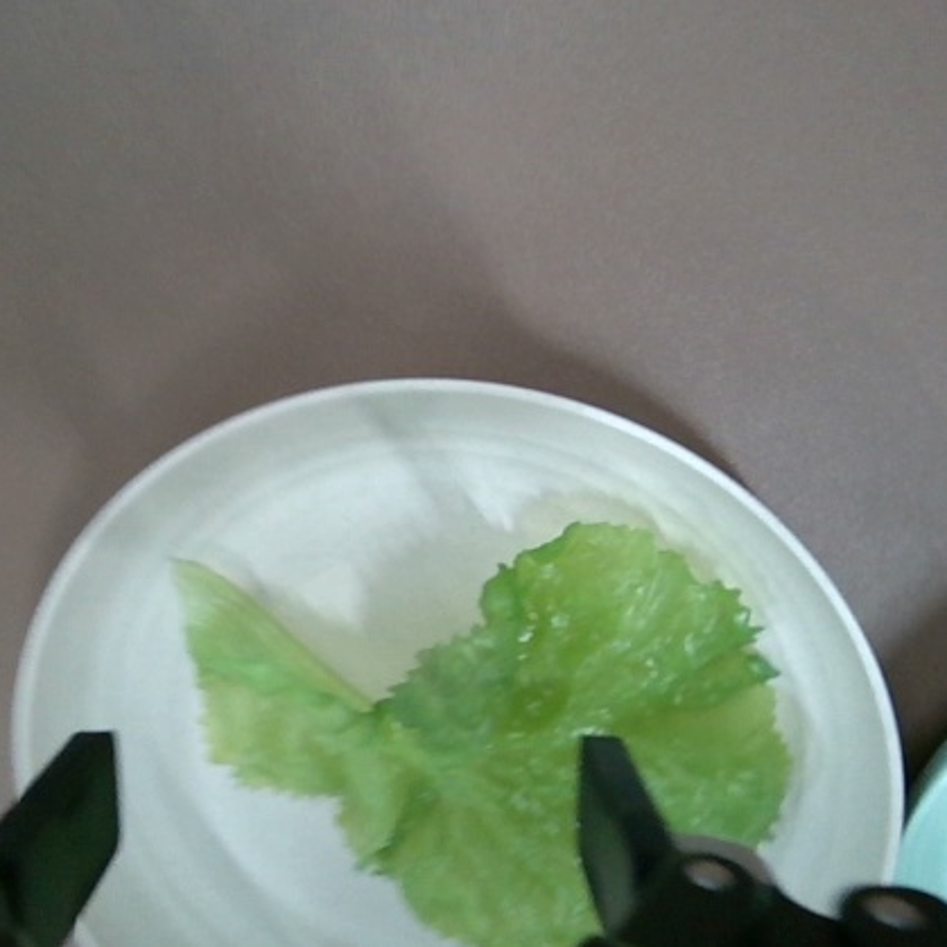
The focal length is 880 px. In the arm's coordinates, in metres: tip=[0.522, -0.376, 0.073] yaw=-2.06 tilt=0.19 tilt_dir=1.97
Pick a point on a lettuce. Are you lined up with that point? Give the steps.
Lettuce: at (530, 701)
Going straight down, the gripper lands at: (397, 628)
Offset right in the picture: about 0.035 m
Offset up in the picture: about -0.014 m
Picture right, in the arm's axes = (cos(yaw), sin(yaw)) = (cos(-2.06), sin(-2.06)) = (-0.470, -0.883)
Picture up, in the arm's axes = (-sin(yaw), cos(yaw)) = (0.883, -0.470)
Move = offset right * picture right + offset up * picture up = 0.035 * (-0.470, -0.883) + (-0.014) * (0.883, -0.470) = (-0.029, -0.024) m
Target = tip + move = (0.522, -0.376) + (-0.029, -0.024) = (0.493, -0.400) m
Length of the move = sqrt((-0.029)^2 + (-0.024)^2) = 0.038 m
Lined up (within 0.02 m)? 0.038 >= 0.02, so no
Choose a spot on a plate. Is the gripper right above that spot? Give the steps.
Plate: at (240, 520)
Going straight down, the gripper lands at: (397, 628)
Offset right in the picture: about -0.041 m
Offset up in the picture: about 0.030 m
Picture right, in the arm's axes = (cos(yaw), sin(yaw)) = (cos(-2.06), sin(-2.06)) = (-0.470, -0.883)
Picture up, in the arm's axes = (-sin(yaw), cos(yaw)) = (0.883, -0.470)
Move = offset right * picture right + offset up * picture up = -0.041 * (-0.470, -0.883) + 0.030 * (0.883, -0.470) = (0.046, 0.022) m
Target = tip + move = (0.522, -0.376) + (0.046, 0.022) = (0.568, -0.354) m
Length of the move = sqrt(0.046^2 + 0.022^2) = 0.051 m
Lined up (within 0.02 m)? 0.051 >= 0.02, so no
